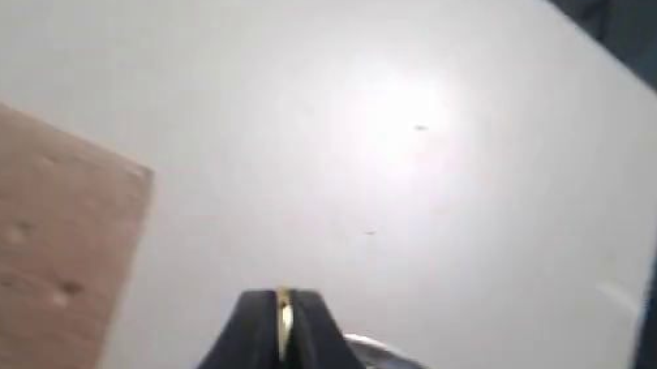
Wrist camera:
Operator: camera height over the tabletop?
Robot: 31.9 cm
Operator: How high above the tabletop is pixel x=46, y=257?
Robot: 10.4 cm
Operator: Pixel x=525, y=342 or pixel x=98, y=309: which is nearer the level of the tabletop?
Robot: Pixel x=525, y=342
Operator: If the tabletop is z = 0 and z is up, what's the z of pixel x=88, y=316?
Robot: 10.3 cm
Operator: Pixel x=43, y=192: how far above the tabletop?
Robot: 10.4 cm
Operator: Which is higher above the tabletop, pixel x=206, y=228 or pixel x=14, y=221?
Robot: Pixel x=14, y=221
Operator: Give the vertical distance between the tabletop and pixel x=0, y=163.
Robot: 10.4 cm
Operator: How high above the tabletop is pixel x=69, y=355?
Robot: 10.3 cm
